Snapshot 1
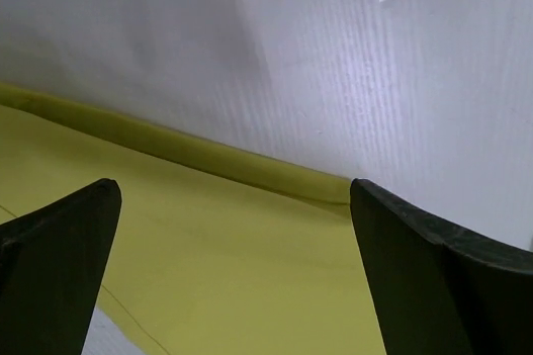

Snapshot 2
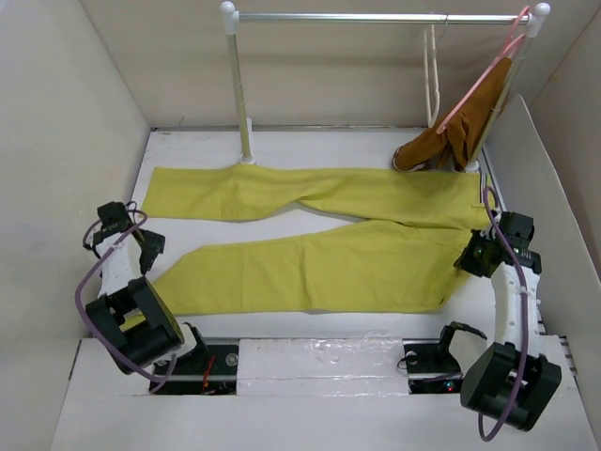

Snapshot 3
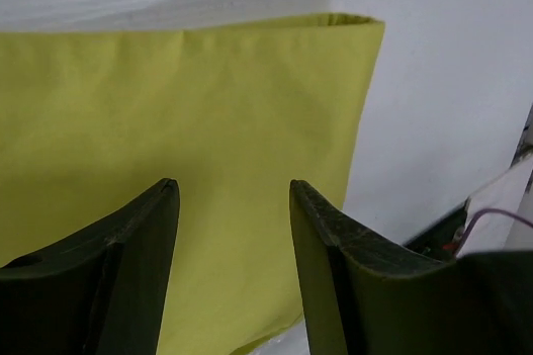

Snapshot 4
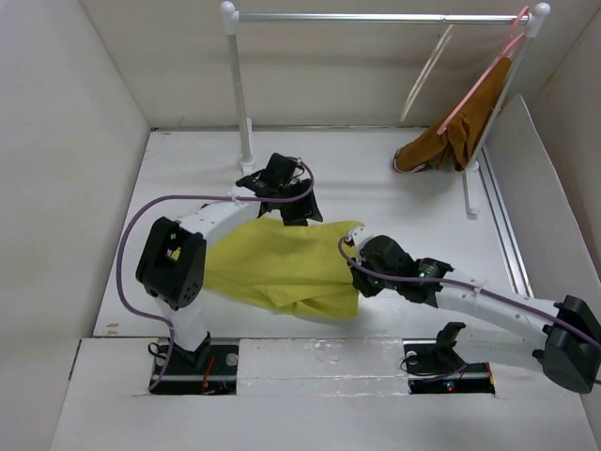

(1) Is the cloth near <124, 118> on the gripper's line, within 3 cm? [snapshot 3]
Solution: nope
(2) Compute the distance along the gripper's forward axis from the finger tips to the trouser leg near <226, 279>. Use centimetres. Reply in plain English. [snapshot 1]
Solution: About 0.8 cm.
